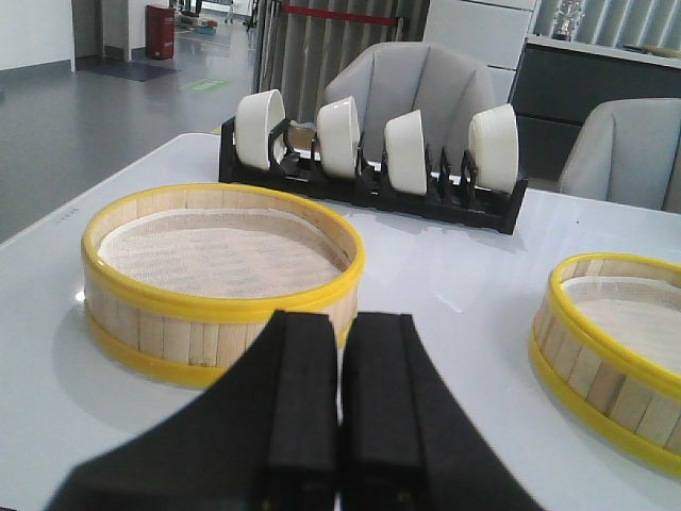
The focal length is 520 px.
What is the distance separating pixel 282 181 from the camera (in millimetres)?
704

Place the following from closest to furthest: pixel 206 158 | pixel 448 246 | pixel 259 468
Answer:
pixel 259 468 → pixel 448 246 → pixel 206 158

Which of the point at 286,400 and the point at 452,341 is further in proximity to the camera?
the point at 452,341

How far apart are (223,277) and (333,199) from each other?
0.982 ft

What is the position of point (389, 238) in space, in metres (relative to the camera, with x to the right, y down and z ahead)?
(0.059, 0.009, 0.630)

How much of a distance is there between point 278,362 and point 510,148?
61.9 cm

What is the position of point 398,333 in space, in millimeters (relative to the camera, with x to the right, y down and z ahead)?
(12, 21, 106)

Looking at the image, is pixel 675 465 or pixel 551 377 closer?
pixel 675 465

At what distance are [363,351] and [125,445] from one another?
45 mm

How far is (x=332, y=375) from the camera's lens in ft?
0.299

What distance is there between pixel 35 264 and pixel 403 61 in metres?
1.261

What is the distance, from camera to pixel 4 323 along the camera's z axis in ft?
1.273

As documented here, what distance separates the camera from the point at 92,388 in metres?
0.343

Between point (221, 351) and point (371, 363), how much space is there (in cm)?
27.1

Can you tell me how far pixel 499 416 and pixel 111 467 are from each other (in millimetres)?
357

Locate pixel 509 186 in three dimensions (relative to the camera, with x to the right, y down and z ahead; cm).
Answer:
(21.9, -5.9, 68.5)

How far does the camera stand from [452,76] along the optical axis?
1.479 metres

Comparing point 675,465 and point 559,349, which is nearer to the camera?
point 675,465

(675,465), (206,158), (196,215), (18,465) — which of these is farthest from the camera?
(206,158)

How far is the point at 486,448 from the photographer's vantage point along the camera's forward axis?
0.247ft

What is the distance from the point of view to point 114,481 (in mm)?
61

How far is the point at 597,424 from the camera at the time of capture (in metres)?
0.369

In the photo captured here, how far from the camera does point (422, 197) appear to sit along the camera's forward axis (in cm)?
69.7
